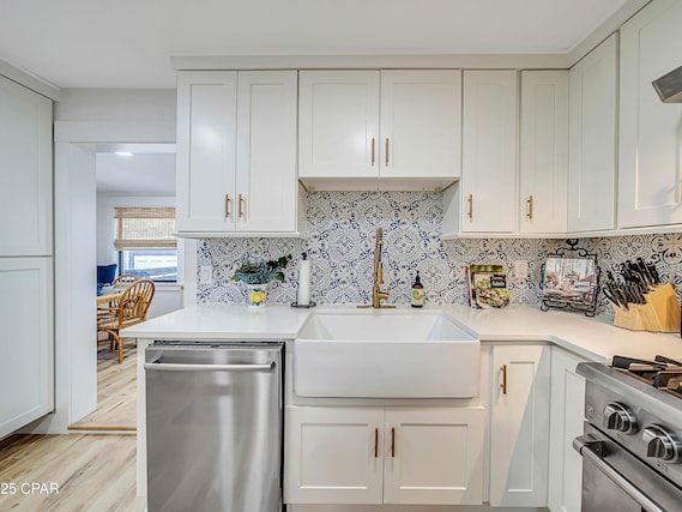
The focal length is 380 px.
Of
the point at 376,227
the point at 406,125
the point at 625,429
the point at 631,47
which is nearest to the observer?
the point at 625,429

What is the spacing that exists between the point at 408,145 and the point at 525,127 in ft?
2.06

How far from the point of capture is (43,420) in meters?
2.64

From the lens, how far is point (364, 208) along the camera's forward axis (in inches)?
92.3

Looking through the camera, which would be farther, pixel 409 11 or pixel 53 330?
pixel 53 330

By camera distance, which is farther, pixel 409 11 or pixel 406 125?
pixel 406 125

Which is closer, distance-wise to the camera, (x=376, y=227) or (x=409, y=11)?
(x=409, y=11)

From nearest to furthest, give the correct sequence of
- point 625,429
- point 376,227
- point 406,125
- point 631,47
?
point 625,429
point 631,47
point 406,125
point 376,227

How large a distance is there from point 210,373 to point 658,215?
186 cm

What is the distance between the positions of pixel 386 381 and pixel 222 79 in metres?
1.75

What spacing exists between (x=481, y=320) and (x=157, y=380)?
1.49m

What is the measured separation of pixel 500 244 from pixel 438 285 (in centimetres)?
46

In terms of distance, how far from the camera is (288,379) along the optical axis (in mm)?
1647

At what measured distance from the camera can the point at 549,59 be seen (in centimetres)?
192

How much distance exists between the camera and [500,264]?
7.49ft

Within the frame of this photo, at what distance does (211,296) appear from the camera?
2415 mm

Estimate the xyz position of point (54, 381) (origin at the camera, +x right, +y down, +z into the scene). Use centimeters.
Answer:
(-193, 85, 262)

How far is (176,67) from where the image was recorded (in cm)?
204

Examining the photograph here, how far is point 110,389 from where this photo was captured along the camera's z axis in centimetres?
345

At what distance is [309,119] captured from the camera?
2.00 metres

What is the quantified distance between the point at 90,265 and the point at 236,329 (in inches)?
70.6

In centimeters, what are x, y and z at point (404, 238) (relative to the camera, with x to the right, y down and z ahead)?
(40, -11, 233)

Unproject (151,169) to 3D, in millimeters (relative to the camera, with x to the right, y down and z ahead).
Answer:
(-2246, -1028, 4570)
